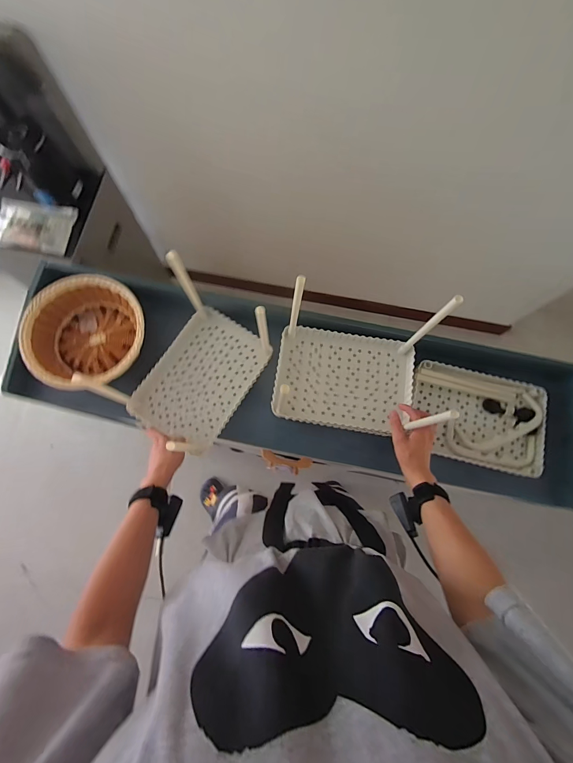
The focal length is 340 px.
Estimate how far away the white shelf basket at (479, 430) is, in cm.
74.2
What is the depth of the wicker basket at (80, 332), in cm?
71.8
